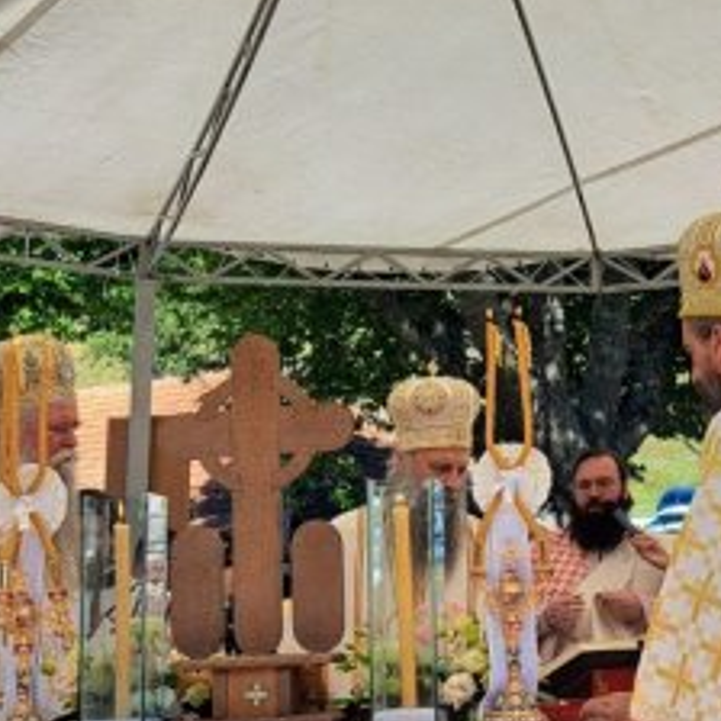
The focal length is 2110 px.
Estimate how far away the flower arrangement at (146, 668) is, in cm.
464.3
